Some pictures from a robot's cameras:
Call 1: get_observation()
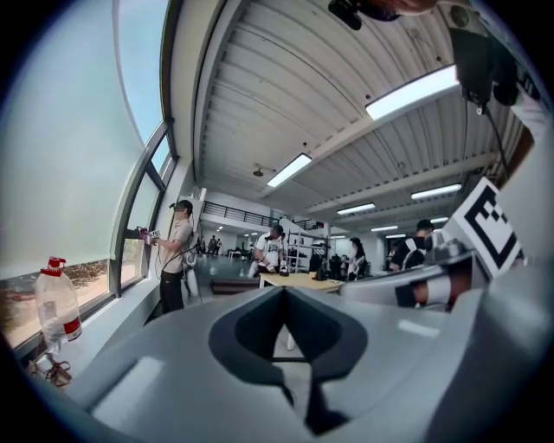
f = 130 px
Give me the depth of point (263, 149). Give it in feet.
7.0
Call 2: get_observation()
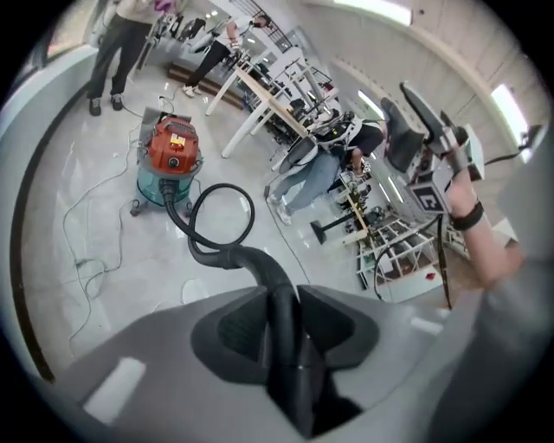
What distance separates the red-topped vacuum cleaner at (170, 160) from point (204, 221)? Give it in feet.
1.6
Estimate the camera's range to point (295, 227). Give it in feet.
5.4
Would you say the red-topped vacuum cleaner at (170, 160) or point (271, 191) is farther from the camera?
point (271, 191)
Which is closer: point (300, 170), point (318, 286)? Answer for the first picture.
point (318, 286)
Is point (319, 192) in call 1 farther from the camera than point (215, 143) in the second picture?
Yes
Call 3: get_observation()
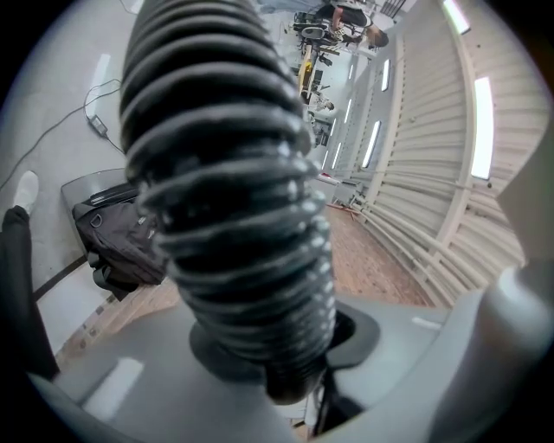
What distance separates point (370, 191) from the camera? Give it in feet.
8.3
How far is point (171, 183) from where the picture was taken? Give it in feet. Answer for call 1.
6.0
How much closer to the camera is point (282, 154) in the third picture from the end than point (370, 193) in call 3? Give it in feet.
1.1
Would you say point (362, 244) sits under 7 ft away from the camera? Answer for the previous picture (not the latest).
No
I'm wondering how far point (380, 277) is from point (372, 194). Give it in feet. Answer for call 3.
7.5
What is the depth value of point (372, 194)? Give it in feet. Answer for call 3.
8.2
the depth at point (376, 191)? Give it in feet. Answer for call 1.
8.8
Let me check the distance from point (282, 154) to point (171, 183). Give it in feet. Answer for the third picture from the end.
6.7
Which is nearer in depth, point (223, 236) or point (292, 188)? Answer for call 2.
point (223, 236)
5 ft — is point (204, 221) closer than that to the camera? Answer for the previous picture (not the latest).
Yes
